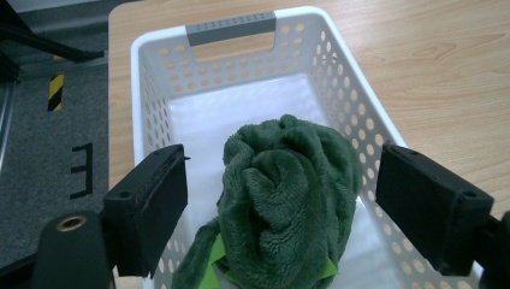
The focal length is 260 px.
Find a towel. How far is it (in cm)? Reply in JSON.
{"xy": [289, 199], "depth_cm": 12.8}
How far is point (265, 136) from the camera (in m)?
0.18
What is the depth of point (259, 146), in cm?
17.8
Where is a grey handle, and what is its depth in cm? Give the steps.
Pixel: (232, 28)
Edges: (188, 36), (276, 20)
Size in pixels = √((276 - 188)² + (36 - 20)²) = 89 px
Physical size ≈ 7.8 cm
Depth = focal length · physical size / size in pixels = 260 · 7.8 / 89 = 22.8 cm
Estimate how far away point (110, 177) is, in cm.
23.8
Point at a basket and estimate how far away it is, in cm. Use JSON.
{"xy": [150, 108], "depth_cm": 20.7}
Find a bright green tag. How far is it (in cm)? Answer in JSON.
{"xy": [217, 253], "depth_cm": 15.8}
